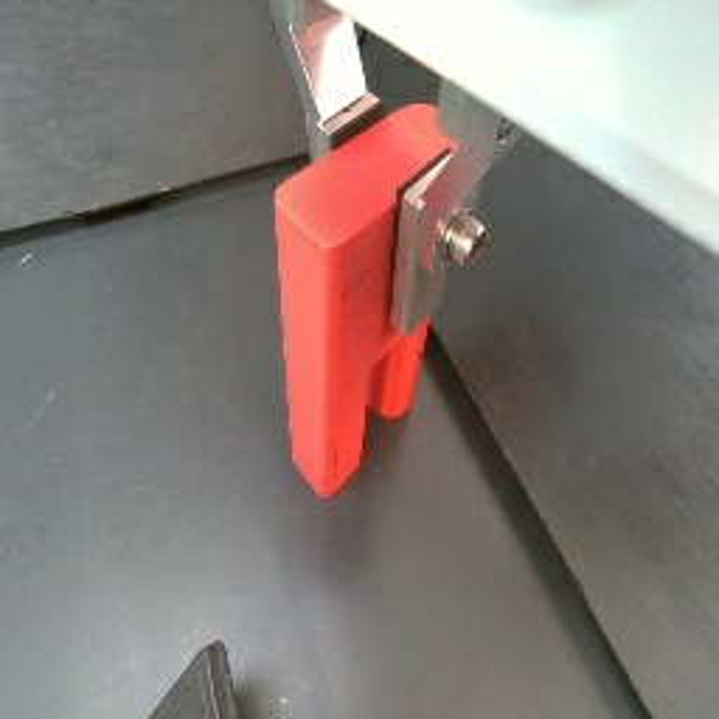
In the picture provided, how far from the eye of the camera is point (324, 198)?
0.393ft

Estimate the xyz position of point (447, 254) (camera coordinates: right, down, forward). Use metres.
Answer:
(0.027, -0.023, 0.122)

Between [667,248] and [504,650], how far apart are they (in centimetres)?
12.5

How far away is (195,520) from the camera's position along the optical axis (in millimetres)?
173

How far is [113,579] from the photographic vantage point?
16.1 centimetres

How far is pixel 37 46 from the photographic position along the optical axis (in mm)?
231

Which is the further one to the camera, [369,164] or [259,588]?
[259,588]

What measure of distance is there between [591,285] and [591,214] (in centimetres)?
2.3

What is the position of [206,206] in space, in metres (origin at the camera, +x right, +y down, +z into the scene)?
(-0.088, -0.071, 0.267)

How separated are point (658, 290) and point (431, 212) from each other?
100 millimetres

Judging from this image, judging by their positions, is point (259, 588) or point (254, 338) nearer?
point (259, 588)

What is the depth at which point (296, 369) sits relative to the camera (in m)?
0.155

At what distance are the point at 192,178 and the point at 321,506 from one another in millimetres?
175

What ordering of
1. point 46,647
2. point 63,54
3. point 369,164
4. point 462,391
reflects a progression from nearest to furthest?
point 369,164 → point 46,647 → point 462,391 → point 63,54

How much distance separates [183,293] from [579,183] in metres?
0.193

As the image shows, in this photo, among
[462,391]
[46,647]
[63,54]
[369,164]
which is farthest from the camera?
[63,54]

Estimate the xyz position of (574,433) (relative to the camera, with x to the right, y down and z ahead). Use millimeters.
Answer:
(85, 20, 167)

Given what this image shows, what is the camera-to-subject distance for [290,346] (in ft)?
0.494

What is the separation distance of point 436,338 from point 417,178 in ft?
0.337

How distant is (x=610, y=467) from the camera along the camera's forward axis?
0.158m

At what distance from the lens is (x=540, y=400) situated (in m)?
0.177

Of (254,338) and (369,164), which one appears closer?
(369,164)

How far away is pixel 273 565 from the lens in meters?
0.167
